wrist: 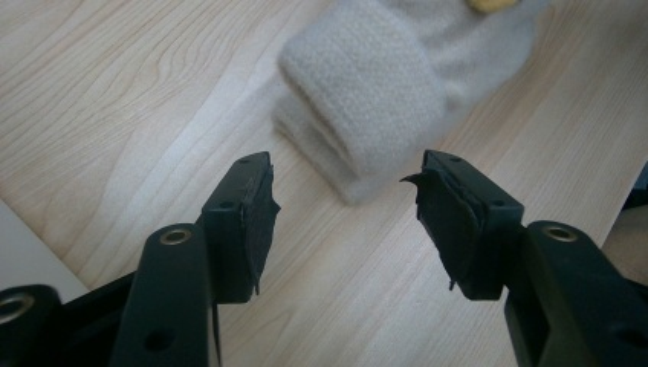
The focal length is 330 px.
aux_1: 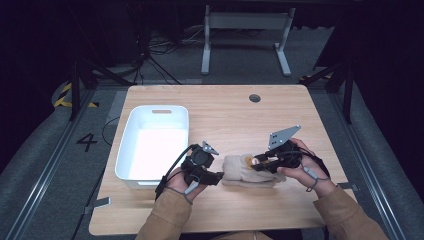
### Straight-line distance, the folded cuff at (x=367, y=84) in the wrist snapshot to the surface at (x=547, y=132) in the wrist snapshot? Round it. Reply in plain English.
The folded cuff at (x=367, y=84) in the wrist snapshot and the surface at (x=547, y=132) in the wrist snapshot sit about 0.16 m from each other.

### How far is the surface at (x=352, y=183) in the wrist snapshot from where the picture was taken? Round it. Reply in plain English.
From the lens, the surface at (x=352, y=183) in the wrist snapshot is about 0.19 m away.

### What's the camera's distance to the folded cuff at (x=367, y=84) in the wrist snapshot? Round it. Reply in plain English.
Judging by eye, the folded cuff at (x=367, y=84) in the wrist snapshot is 0.14 m from the camera.

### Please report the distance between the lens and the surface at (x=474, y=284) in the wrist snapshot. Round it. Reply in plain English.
In camera coordinates, the surface at (x=474, y=284) in the wrist snapshot has a depth of 0.08 m.

